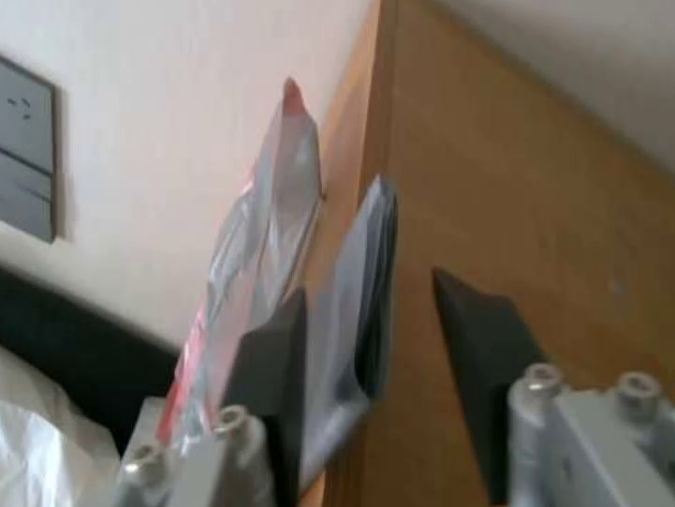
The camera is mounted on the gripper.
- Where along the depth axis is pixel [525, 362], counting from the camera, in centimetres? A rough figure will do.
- 10 cm.
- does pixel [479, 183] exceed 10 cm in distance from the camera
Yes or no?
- Yes.
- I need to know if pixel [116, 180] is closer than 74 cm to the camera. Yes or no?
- Yes.
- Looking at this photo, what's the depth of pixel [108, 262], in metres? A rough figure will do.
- 0.56 m.
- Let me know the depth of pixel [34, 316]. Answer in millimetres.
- 589 mm.
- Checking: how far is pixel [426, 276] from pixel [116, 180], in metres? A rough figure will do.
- 0.41 m.
